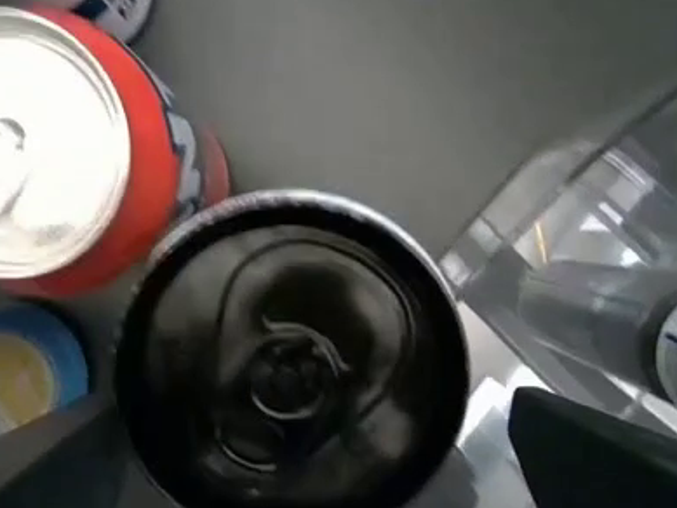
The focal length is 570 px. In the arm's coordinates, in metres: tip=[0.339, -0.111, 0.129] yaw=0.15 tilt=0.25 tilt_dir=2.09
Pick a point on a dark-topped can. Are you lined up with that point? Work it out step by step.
Dark-topped can: pixel (293, 366)
Going straight down, the gripper lands at: (322, 399)
Offset right in the picture ≈ -0.006 m
Offset up in the picture ≈ 0.006 m
Picture right, in the arm's axes = (cos(yaw), sin(yaw)) = (cos(0.15), sin(0.15)) = (0.989, 0.149)
Picture up, in the arm's axes = (-sin(yaw), cos(yaw)) = (-0.149, 0.989)
Move = offset right × picture right + offset up × picture up = -0.006 × (0.989, 0.149) + 0.006 × (-0.149, 0.989) = (-0.007, 0.005) m
Goal = tip + move = (0.339, -0.111) + (-0.007, 0.005) = (0.332, -0.106) m
Length of the move = √((-0.007)² + 0.005²) = 0.009 m
Lined up (within 0.02 m)? 0.009 < 0.02, so yes
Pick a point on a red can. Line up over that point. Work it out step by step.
Red can: pixel (44, 153)
Going straight down, the gripper lands at: (322, 399)
Offset right in the picture ≈ -0.057 m
Offset up in the picture ≈ 0.048 m
Picture right, in the arm's axes = (cos(yaw), sin(yaw)) = (cos(0.15), sin(0.15)) = (0.989, 0.149)
Picture up, in the arm's axes = (-sin(yaw), cos(yaw)) = (-0.149, 0.989)
Move = offset right × picture right + offset up × picture up = -0.057 × (0.989, 0.149) + 0.048 × (-0.149, 0.989) = (-0.064, 0.039) m
Goal = tip + move = (0.339, -0.111) + (-0.064, 0.039) = (0.275, -0.072) m
Length of the move = √((-0.064)² + 0.039²) = 0.075 m
Already lined up (within 0.02 m)? 0.075 ≥ 0.02, so no
